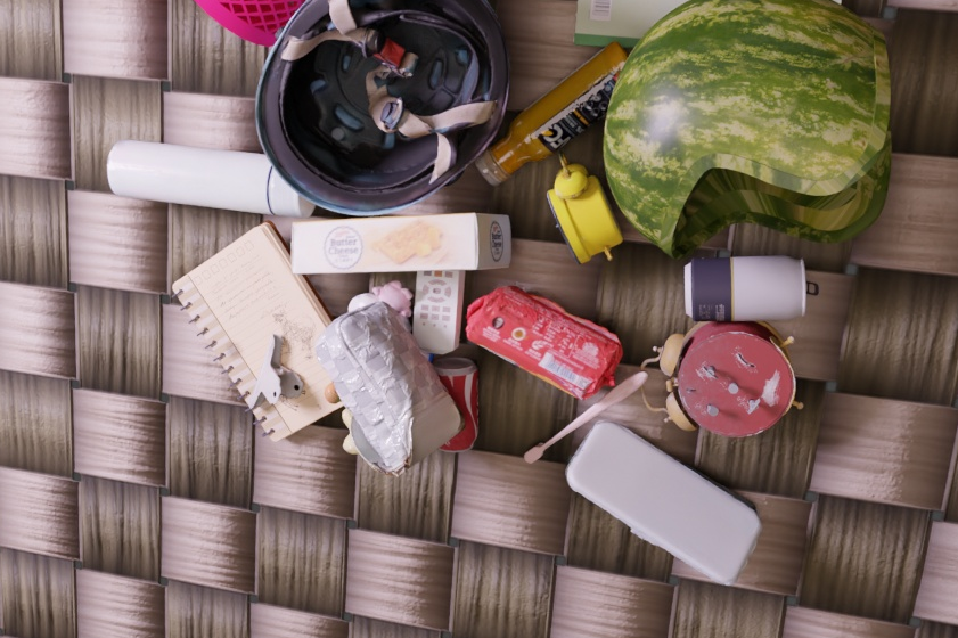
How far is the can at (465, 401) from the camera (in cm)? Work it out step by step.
Edges: (454, 357), (464, 450)
Actual size across the view ≈ 10.5 cm
Apparent size = √((464 − 454)² + (450 − 357)²) = 94 px
Focal length ≈ 1050 px
Depth = focal length × actual size ÷ apparent size = 1050 × 10.5 ÷ 94 = 117.3 cm
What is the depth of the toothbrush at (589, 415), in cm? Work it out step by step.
Edges: (523, 460), (646, 374)
Actual size across the view ≈ 16.1 cm
Apparent size = √((646 − 523)² + (460 − 374)²) = 150 px
Depth = focal length × actual size ÷ apparent size = 1050 × 16.1 ÷ 150 = 112.7 cm
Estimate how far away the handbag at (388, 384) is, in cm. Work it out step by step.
Edges: (352, 299), (441, 447)
Actual size across the view ≈ 18.2 cm
Apparent size = √((441 − 352)² + (447 − 299)²) = 173 px
Depth = focal length × actual size ÷ apparent size = 1050 × 18.2 ÷ 173 = 110.5 cm
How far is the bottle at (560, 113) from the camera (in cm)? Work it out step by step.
Edges: (479, 171), (627, 54)
Actual size across the view ≈ 19.1 cm
Apparent size = √((627 − 479)² + (171 − 54)²) = 189 px
Depth = focal length × actual size ÷ apparent size = 1050 × 19.1 ÷ 189 = 106.1 cm
